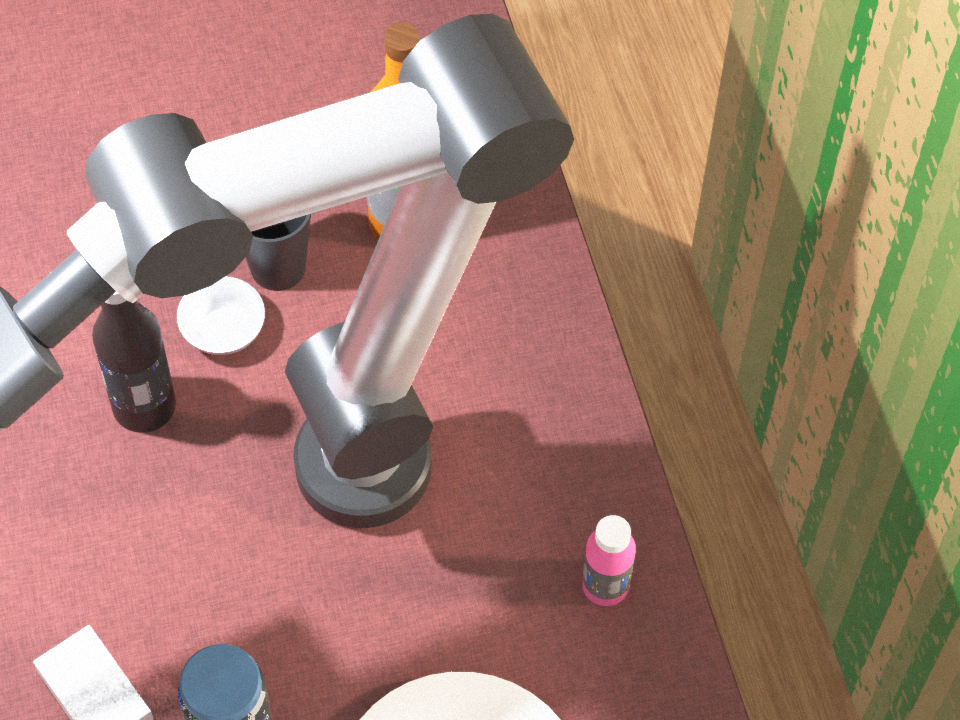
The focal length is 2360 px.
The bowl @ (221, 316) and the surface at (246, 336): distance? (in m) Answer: 0.03
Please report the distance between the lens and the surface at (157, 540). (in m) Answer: 2.15
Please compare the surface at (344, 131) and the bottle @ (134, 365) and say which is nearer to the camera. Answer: surface at (344, 131)
